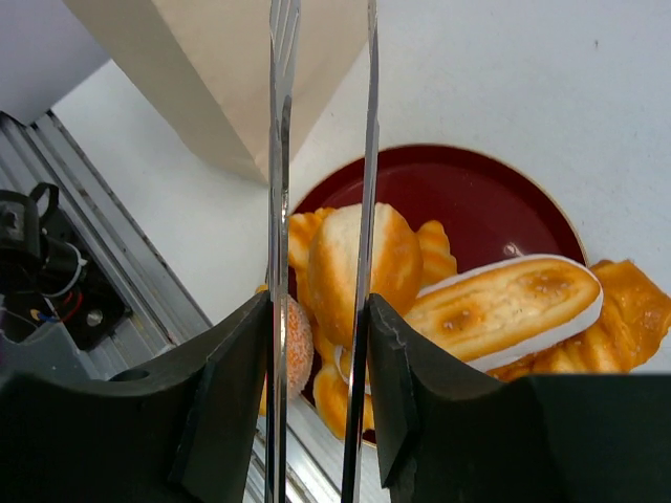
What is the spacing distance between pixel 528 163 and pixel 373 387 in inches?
15.36

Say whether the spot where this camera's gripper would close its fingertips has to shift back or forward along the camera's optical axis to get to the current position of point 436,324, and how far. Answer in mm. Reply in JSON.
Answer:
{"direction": "forward", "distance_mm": 157}

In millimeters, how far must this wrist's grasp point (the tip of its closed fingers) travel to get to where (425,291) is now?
189

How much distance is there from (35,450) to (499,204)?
435 millimetres

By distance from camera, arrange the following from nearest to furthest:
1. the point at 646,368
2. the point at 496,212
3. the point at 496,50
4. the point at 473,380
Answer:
the point at 473,380
the point at 646,368
the point at 496,212
the point at 496,50

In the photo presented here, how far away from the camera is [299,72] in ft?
1.329

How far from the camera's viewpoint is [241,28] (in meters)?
0.308

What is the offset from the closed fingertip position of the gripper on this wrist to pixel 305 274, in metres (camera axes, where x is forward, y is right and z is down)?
(0.250, -0.023, -0.001)

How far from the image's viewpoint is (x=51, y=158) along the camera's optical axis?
0.580m

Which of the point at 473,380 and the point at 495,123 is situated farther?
the point at 495,123

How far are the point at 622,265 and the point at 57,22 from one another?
745mm

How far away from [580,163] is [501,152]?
0.078 metres

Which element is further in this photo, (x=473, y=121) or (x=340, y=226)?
(x=473, y=121)

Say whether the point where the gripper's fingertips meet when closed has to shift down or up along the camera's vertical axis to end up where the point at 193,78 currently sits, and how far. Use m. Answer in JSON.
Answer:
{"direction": "up", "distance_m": 0.151}

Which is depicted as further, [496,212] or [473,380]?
[496,212]

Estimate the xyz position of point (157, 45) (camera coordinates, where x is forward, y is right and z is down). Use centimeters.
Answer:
(28.6, -12.5, -15.0)

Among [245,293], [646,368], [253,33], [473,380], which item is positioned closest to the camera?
[473,380]

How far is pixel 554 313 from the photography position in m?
0.286

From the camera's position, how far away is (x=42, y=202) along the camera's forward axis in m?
0.495

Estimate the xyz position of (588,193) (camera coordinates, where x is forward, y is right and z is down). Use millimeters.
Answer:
(408, 254, -64)

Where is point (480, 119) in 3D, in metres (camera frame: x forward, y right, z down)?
(0.458, 0.162, -0.154)

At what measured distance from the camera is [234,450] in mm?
97

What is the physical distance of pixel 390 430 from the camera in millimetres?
85

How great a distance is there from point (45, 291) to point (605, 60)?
677 mm

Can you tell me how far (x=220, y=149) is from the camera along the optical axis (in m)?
0.424

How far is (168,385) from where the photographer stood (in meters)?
0.067

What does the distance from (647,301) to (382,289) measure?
19.6 cm
